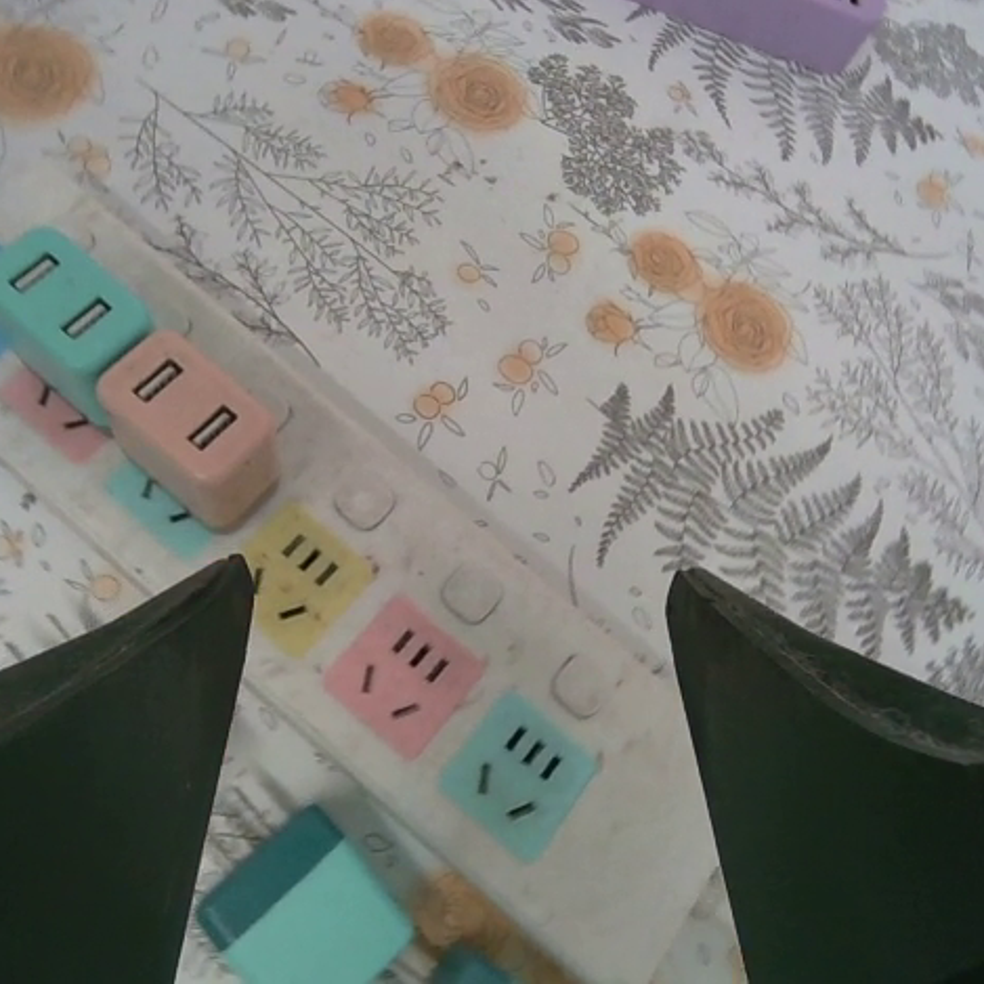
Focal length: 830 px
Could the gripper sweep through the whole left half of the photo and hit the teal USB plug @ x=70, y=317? Yes
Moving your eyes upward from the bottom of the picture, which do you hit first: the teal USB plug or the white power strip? The white power strip
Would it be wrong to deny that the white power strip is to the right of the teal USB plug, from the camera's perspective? Yes
